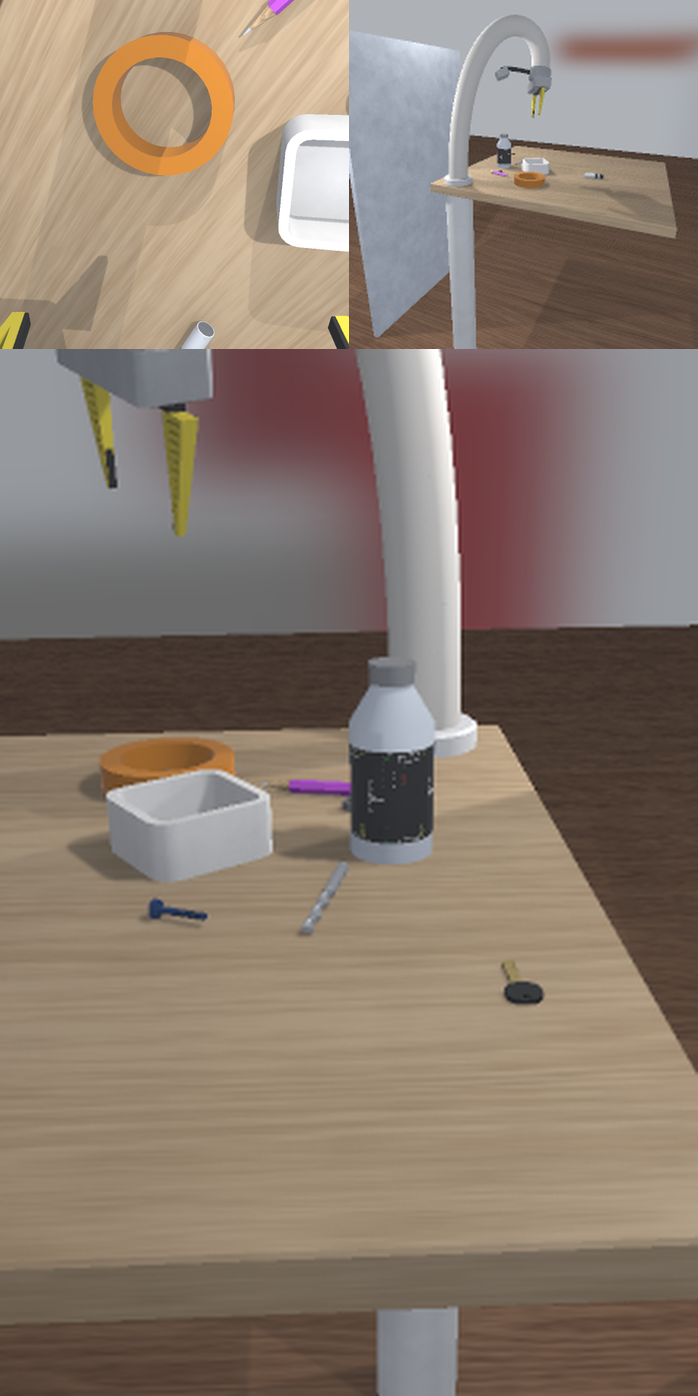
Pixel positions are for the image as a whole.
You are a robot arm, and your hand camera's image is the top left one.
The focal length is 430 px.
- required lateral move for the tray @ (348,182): Right
